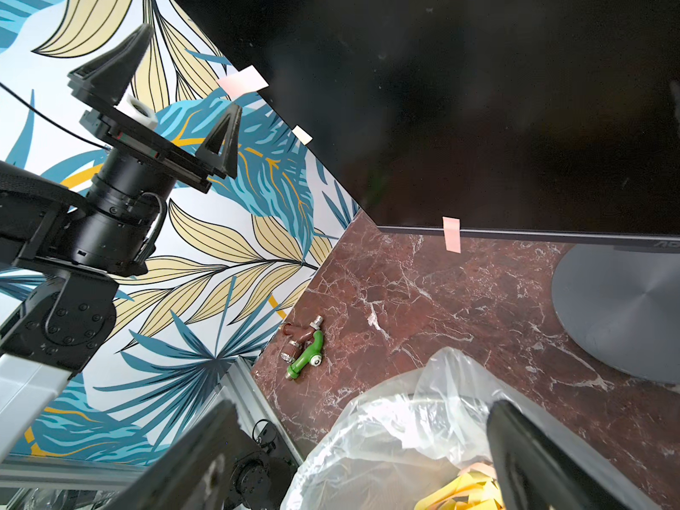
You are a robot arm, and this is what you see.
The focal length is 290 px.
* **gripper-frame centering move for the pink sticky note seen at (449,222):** right: 10.3cm and down: 3.7cm
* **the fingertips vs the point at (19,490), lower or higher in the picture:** higher
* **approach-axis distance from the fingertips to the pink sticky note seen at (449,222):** 26.0cm
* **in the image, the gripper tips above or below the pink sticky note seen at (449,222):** below
